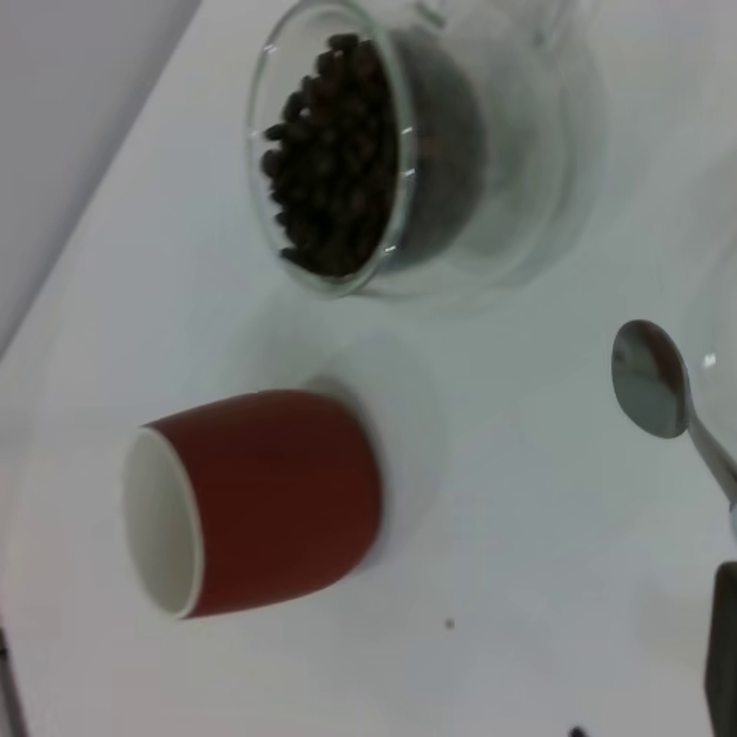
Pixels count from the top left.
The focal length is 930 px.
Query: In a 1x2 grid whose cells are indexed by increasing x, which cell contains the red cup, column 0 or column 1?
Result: column 0
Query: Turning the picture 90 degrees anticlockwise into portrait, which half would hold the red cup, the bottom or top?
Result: bottom
